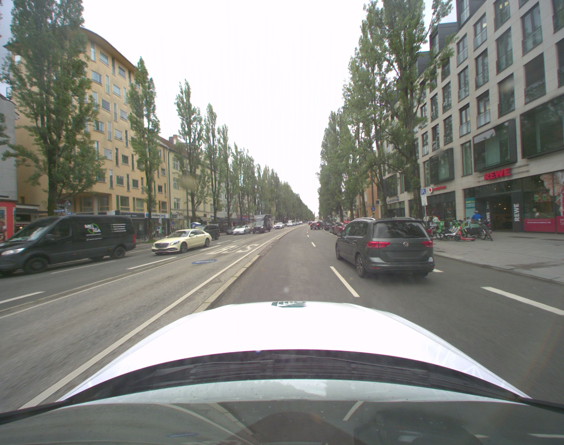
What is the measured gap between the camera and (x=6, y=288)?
6.56m

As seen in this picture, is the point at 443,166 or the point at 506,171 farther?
the point at 443,166

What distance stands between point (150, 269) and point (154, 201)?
70.8ft

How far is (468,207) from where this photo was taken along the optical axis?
20023 mm

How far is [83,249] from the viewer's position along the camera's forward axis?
1084cm

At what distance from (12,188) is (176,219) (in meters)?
19.2

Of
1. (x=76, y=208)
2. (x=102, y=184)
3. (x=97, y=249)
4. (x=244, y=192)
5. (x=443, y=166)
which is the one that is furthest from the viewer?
(x=244, y=192)

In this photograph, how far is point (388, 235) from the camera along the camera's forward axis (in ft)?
16.4

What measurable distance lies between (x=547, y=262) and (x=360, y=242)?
6268mm

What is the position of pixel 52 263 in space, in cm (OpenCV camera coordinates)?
(-1057, 190, 958)

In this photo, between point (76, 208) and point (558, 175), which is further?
point (76, 208)

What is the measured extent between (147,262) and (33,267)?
420cm

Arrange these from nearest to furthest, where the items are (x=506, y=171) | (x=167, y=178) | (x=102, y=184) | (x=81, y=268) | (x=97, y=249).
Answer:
(x=81, y=268)
(x=97, y=249)
(x=506, y=171)
(x=102, y=184)
(x=167, y=178)

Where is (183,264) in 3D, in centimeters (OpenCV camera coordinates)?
(-393, 165, 808)

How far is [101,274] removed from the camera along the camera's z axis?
312 inches

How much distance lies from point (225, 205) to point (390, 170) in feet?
126

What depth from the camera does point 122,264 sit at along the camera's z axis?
10341 mm

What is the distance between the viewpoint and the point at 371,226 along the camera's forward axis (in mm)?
5357

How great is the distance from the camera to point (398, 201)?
3292 centimetres

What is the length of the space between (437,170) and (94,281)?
133 feet

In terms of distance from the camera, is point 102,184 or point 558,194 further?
point 102,184

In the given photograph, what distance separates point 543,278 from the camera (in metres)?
5.24

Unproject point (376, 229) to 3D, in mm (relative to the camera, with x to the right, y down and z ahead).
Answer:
(2194, 210, 5093)
